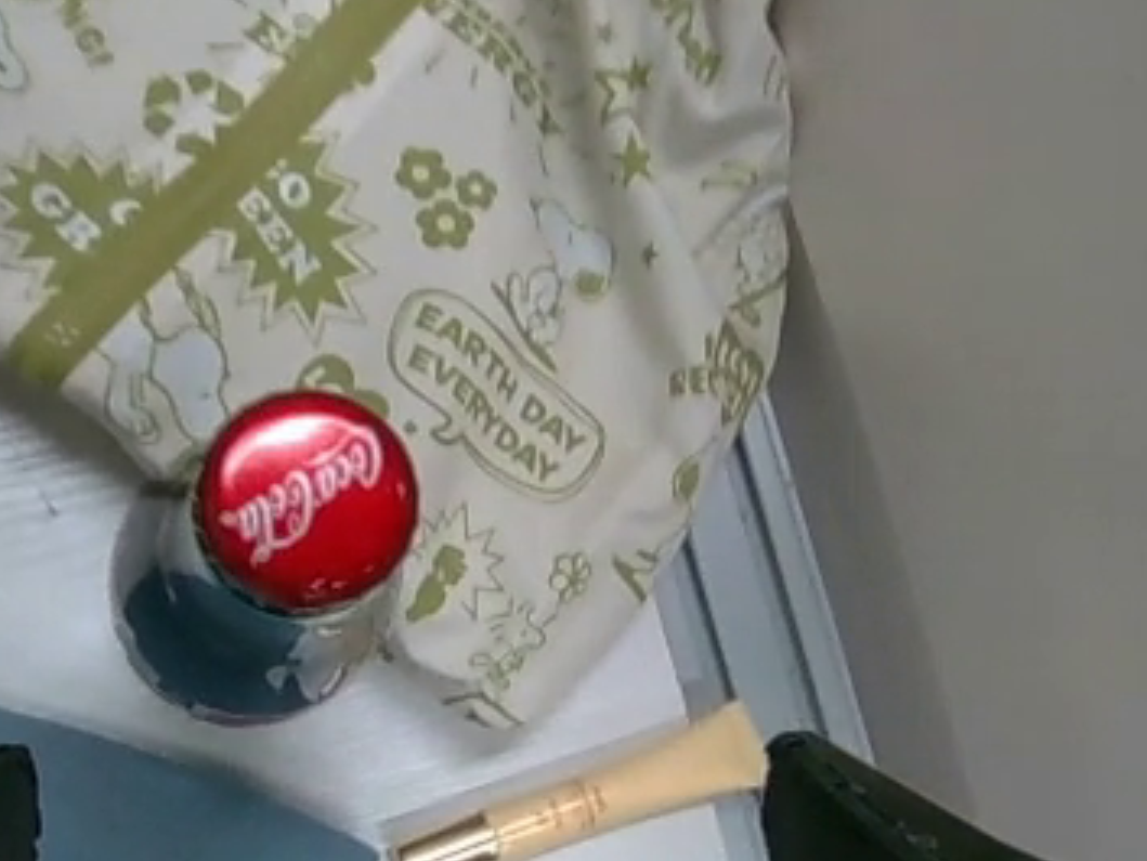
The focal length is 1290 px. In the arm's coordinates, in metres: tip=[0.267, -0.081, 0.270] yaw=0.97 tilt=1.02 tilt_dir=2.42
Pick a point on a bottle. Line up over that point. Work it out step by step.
Bottle: pixel (255, 573)
Going straight down, the gripper lands at: (265, 770)
Gap right in the image: about -0.017 m
Gap up in the image: about 0.023 m
Image right, in the arm's axes = (cos(yaw), sin(yaw)) = (cos(0.97), sin(0.97)) = (0.565, 0.825)
Image up, in the arm's axes = (-sin(yaw), cos(yaw)) = (-0.825, 0.565)
Move = gap right * image right + gap up * image up = -0.017 * (0.565, 0.825) + 0.023 * (-0.825, 0.565) = (-0.029, -0.001) m
Goal = tip + move = (0.267, -0.081) + (-0.029, -0.001) = (0.238, -0.082) m
Distance to move = sqrt((-0.029)^2 + (-0.001)^2) = 0.029 m
Lined up to begin with (within 0.02 m)? 0.029 >= 0.02, so no
